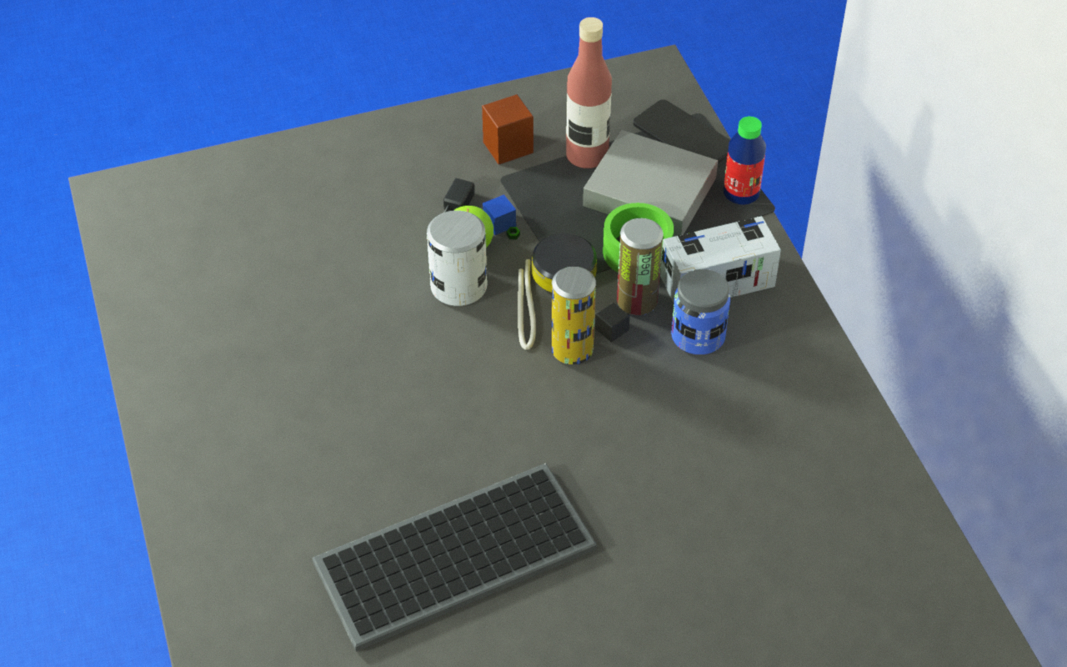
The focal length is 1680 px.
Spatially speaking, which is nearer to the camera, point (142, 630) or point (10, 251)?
point (142, 630)

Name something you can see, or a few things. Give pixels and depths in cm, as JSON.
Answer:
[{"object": "bottle", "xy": [745, 162], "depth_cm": 224.6}, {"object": "cube", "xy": [612, 322], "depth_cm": 213.0}]

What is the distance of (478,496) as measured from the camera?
1974 mm

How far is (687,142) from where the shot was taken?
2.374 metres

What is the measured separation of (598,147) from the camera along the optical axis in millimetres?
2329

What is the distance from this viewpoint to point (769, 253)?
2155 millimetres

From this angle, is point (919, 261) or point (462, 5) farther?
point (462, 5)

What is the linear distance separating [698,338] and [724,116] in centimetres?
169.0

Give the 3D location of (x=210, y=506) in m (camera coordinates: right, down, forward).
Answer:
(-0.383, 0.205, 1.986)

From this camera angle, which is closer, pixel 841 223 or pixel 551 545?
pixel 551 545

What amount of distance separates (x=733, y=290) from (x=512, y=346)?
300 millimetres

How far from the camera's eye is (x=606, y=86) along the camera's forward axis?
2.253 m

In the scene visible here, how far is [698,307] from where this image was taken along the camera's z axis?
2.064 m

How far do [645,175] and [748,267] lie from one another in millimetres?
223

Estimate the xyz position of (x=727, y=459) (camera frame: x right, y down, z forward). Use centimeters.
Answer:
(23.4, 15.3, 202.9)

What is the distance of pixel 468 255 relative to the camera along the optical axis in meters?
2.117

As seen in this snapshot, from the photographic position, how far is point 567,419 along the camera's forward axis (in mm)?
2069

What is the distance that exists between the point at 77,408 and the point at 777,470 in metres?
1.644
